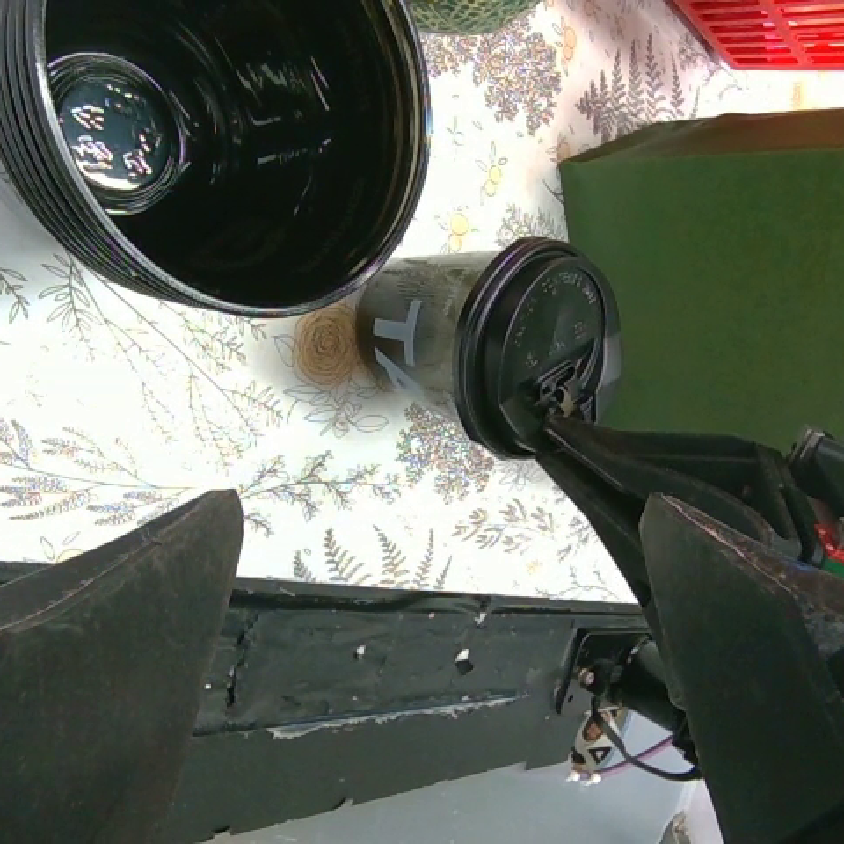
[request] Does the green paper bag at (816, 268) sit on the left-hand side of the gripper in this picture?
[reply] No.
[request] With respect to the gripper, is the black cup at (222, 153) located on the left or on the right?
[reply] Left.
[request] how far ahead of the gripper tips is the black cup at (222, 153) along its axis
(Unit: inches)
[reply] Approximately 4.8 inches.
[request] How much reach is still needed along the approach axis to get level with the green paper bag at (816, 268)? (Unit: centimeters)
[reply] Approximately 17.9 centimeters.
